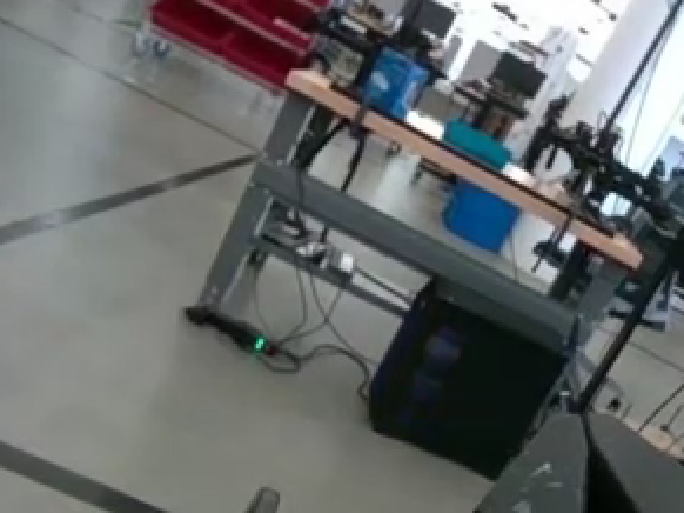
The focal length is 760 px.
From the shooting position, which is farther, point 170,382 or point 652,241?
point 652,241

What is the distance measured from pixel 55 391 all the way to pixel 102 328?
1.210 ft

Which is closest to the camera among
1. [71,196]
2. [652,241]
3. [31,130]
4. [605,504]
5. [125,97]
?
[605,504]

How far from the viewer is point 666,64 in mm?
2838

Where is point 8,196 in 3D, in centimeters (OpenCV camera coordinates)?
(-105.4, -18.4, 277.6)

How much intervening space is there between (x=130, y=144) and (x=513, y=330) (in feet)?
7.483

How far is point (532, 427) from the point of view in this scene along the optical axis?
2254 mm

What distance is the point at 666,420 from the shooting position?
118.72 inches

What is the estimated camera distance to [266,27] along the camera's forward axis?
16.580 feet

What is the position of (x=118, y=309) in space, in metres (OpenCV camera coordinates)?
(-0.624, 0.159, 2.375)

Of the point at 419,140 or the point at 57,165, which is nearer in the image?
the point at 419,140

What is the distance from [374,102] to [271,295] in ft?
2.977

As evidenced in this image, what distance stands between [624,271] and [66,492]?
165.8cm

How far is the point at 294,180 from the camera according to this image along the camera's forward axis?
8.147ft

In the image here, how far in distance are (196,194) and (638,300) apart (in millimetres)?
1986

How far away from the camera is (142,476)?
1739 millimetres

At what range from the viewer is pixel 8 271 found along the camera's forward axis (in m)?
2.328

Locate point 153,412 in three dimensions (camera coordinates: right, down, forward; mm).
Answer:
(-449, 388, 1982)

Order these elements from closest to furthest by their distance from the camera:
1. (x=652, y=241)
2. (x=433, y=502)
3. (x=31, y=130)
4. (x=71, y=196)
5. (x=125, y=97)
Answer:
(x=433, y=502) → (x=652, y=241) → (x=71, y=196) → (x=31, y=130) → (x=125, y=97)

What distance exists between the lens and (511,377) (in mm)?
2203

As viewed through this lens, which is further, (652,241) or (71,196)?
(71,196)

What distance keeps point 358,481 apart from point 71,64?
11.165 ft

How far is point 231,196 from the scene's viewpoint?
3769 millimetres
